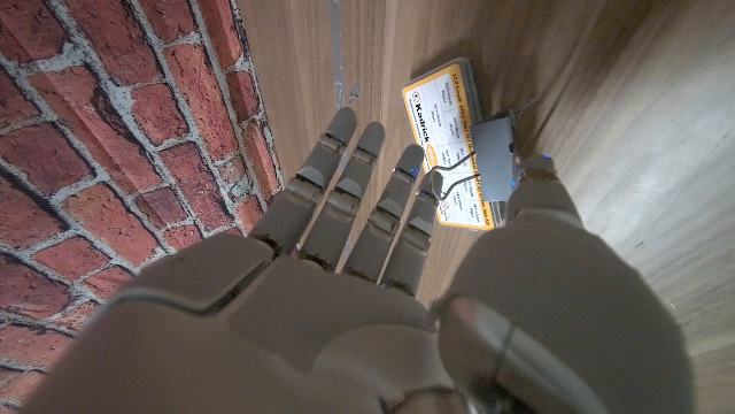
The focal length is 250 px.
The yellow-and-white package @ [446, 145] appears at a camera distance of 21.3 cm.
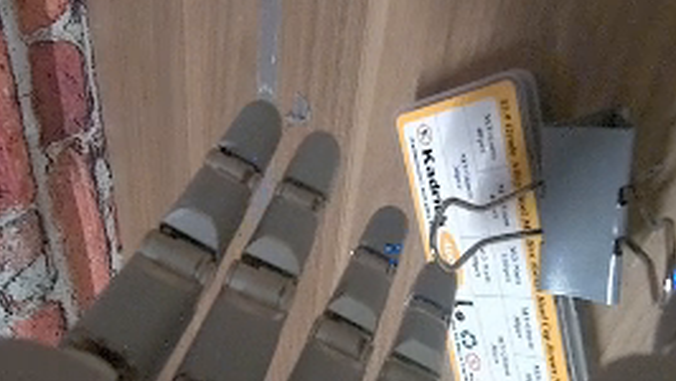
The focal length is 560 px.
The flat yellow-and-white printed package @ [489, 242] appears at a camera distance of 22.2 cm.
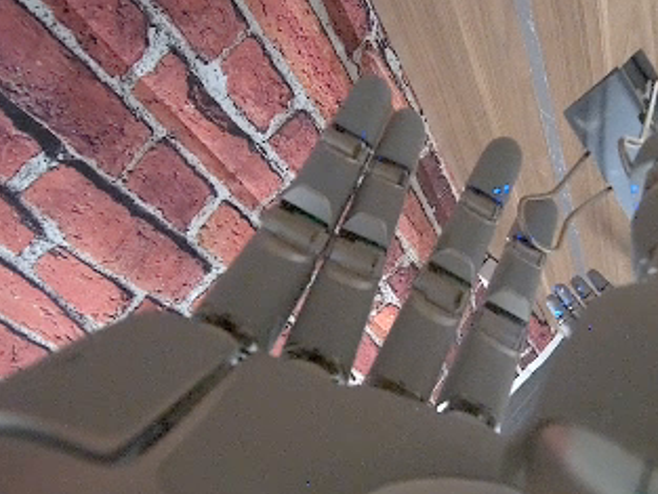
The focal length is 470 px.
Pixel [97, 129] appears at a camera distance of 47.8 cm.
